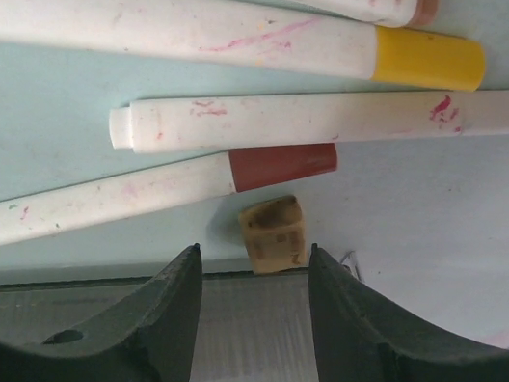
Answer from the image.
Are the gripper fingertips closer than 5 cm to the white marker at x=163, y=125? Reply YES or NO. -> NO
